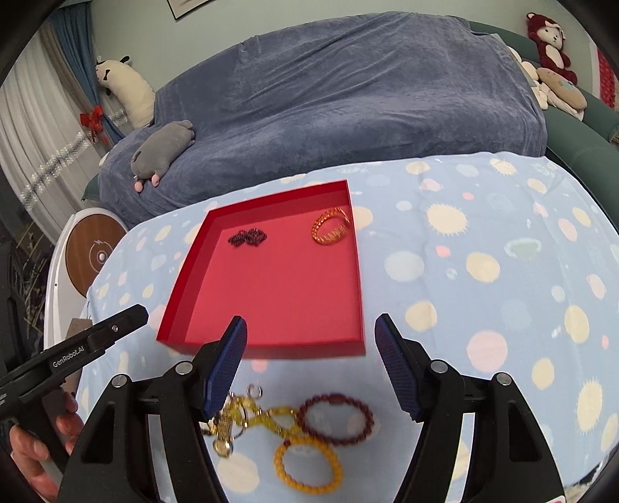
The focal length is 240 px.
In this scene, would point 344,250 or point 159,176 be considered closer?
point 344,250

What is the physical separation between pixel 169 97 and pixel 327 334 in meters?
1.742

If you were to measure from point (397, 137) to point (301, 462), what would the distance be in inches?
35.53

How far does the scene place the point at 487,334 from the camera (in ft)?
0.619

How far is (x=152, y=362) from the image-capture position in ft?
0.894

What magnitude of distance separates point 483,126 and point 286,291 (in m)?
0.949

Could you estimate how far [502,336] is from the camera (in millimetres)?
180

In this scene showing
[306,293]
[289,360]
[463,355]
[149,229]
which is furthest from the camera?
[149,229]

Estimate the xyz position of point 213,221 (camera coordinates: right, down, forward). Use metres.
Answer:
(-0.171, -0.069, 0.395)

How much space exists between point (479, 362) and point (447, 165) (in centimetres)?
35.7

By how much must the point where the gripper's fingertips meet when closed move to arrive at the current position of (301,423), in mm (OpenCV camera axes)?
(-9, 115, 58)

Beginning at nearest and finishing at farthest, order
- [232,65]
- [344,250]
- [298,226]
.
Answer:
[344,250] < [298,226] < [232,65]

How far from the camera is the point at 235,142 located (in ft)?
3.007

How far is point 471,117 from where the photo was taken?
0.638 meters

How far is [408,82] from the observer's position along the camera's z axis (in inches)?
32.04

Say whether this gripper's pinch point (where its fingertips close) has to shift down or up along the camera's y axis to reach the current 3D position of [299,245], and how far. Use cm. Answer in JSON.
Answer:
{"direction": "up", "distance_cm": 5.8}

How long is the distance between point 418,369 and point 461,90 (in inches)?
48.34

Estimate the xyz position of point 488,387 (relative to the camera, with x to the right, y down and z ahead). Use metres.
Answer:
(0.065, 0.046, 0.060)

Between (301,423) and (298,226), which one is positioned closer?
(301,423)

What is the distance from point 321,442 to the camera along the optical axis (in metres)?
0.171

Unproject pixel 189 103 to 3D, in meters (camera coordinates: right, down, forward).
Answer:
(-0.754, -0.975, 1.118)

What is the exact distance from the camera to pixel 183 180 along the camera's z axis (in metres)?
0.913

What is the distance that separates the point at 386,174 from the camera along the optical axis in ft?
1.325

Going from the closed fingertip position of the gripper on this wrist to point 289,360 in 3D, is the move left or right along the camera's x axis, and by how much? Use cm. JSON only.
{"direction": "left", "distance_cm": 2.3}

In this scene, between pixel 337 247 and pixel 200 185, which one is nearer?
pixel 337 247

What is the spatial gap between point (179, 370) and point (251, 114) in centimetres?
129.3

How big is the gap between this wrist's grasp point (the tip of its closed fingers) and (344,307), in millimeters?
136
